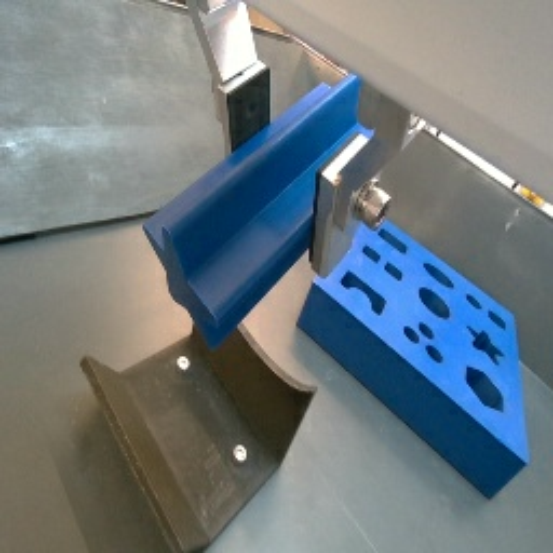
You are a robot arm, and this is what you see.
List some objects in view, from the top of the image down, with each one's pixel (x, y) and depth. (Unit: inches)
blue shape sorter block: [422, 338], 14.2 in
black curved holder: [199, 430], 10.2 in

